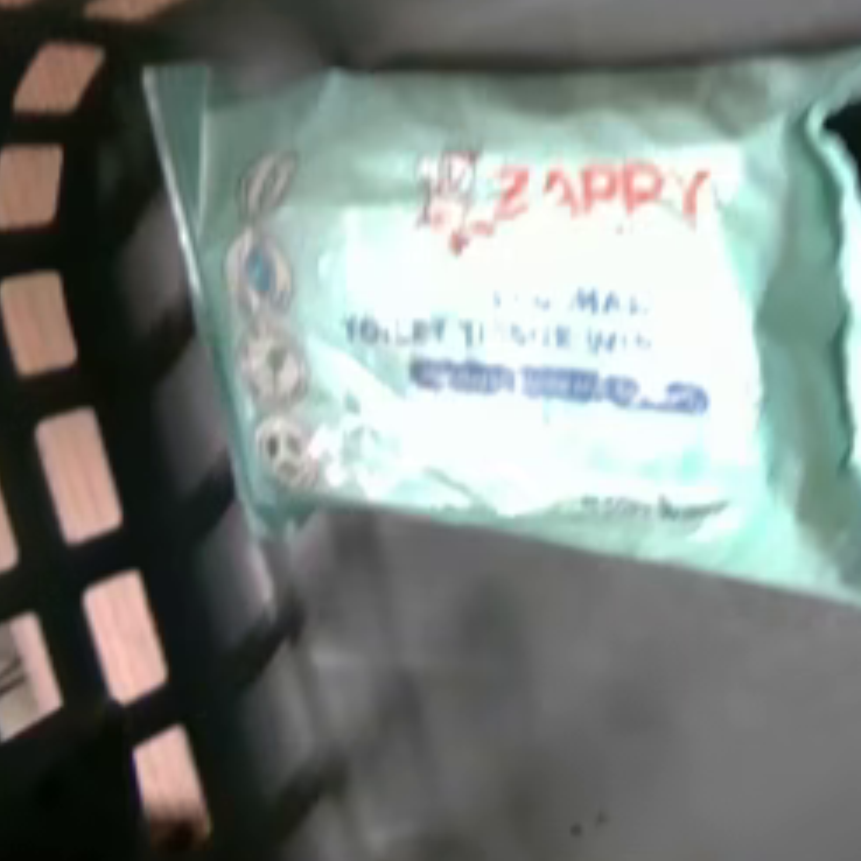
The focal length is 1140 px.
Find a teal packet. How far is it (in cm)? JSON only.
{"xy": [547, 278], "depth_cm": 16.1}
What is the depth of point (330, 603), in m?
0.23
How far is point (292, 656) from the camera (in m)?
0.24
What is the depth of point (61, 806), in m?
0.09
